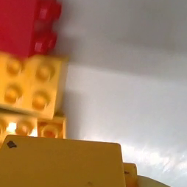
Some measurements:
The spot at x=24, y=83 appears at a camera distance of 150 mm.
The spot at x=72, y=158 lies at roughly 90 mm from the camera.
The spot at x=120, y=37 lies at roughly 156 mm from the camera.
The 3D distance between the spot at x=7, y=149 and the spot at x=147, y=114 comes to 94 mm.
The spot at x=24, y=83 and the spot at x=72, y=158 sit about 72 mm from each other.
Of the spot at x=9, y=155 and the spot at x=147, y=114, the camera is closer to the spot at x=9, y=155.
